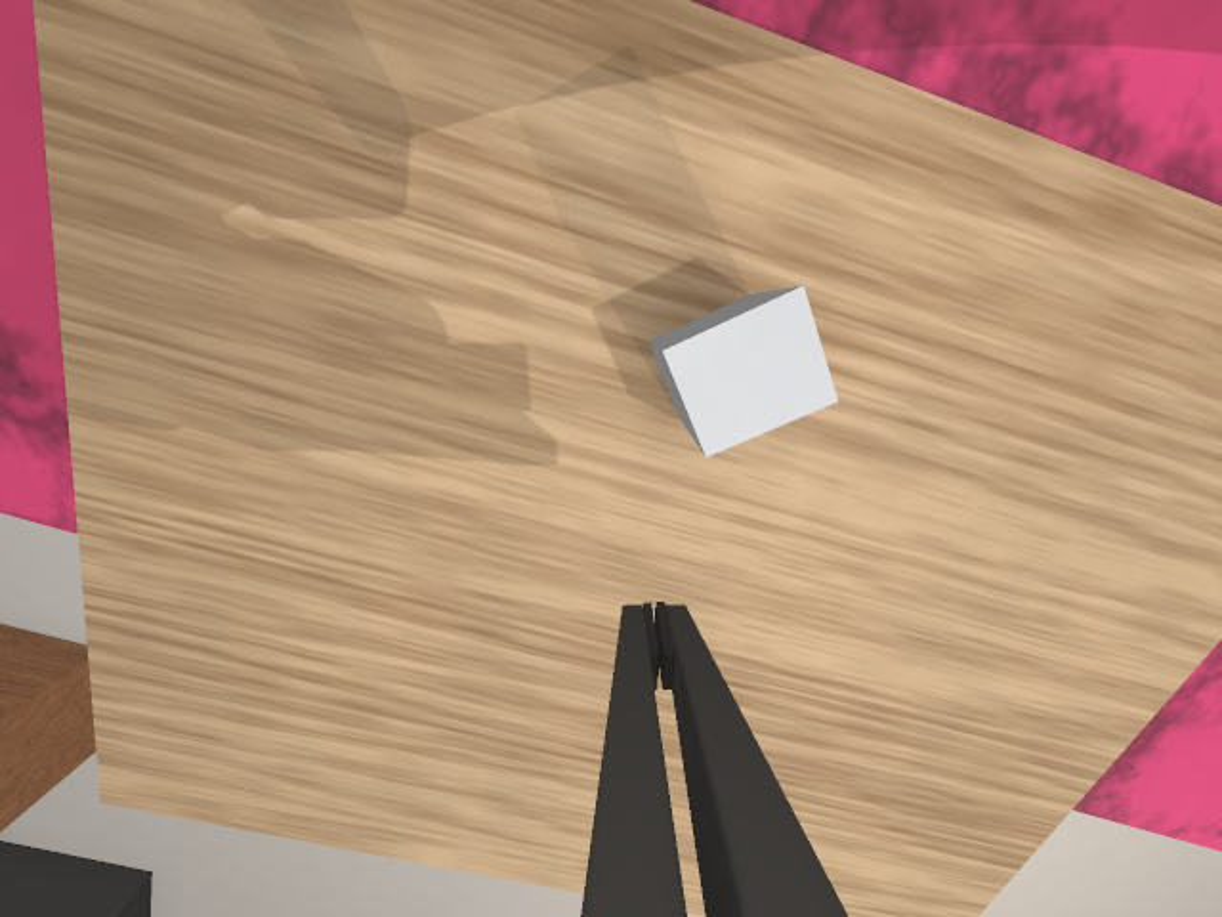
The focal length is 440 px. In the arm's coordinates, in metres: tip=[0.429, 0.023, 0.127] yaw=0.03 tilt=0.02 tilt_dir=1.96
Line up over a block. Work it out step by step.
Block: at (745, 369)
Going straight down, the gripper lands at: (634, 491)
Offset right in the picture ≈ 0.027 m
Offset up in the picture ≈ 0.052 m
Picture right, in the arm's axes = (cos(yaw), sin(yaw)) = (cos(0.03), sin(0.03)) = (1.000, 0.030)
Picture up, in the arm's axes = (-sin(yaw), cos(yaw)) = (-0.030, 1.000)
Move = offset right · picture right + offset up · picture up = 0.027 · (1.000, 0.030) + 0.052 · (-0.030, 1.000) = (0.025, 0.053) m
Target = tip + move = (0.429, 0.023) + (0.025, 0.053) = (0.454, 0.076) m
Length of the move = √(0.025² + 0.053²) = 0.059 m
Already lined up (within 0.02 m)? 0.059 ≥ 0.02, so no
